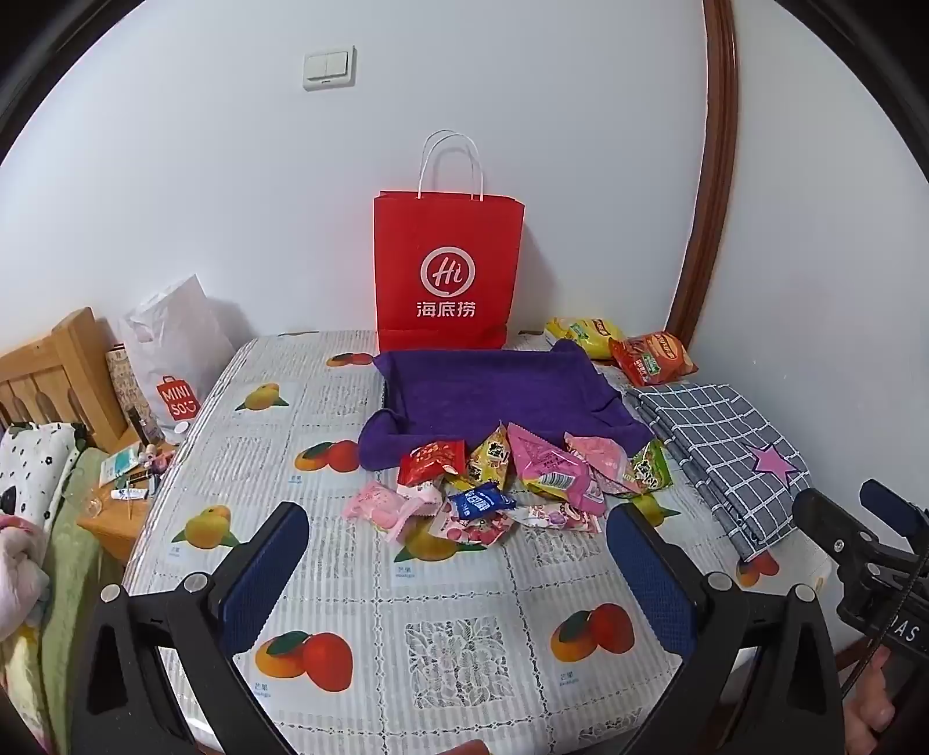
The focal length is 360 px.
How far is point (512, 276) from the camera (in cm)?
54.5
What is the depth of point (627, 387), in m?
0.577
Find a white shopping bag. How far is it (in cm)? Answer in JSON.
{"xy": [175, 349], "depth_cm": 47.2}
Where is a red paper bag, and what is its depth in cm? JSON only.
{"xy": [447, 268], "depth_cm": 52.1}
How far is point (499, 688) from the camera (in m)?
0.211
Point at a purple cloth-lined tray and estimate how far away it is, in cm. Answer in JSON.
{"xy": [500, 395], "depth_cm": 52.7}
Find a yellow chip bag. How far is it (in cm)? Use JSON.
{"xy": [581, 334], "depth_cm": 62.8}
